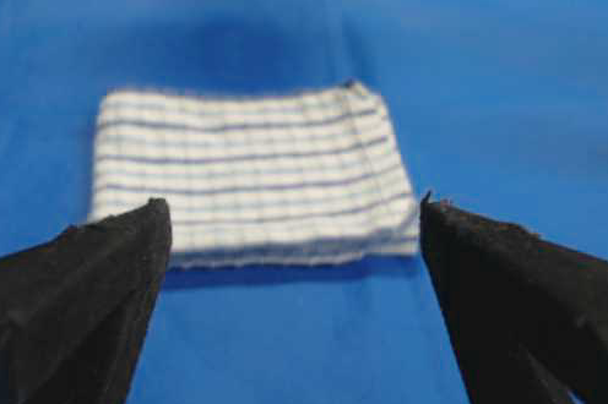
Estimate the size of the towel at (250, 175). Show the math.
True span ≈ 18.1 cm
Edges: (93, 182), (404, 170)
Apparent span = √((404 - 93)² + (182 - 170)²) = 311 px
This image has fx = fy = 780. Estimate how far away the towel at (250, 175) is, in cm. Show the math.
Depth = focal length × true span / apparent span = 780 × 18.1 / 311 = 45.4 cm
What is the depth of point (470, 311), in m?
0.13
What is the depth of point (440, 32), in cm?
60.0
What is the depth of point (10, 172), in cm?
46.8
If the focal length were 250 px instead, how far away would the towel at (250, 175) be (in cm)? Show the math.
Depth = focal length × true span / apparent span = 250 × 18.1 / 311 = 14.5 cm
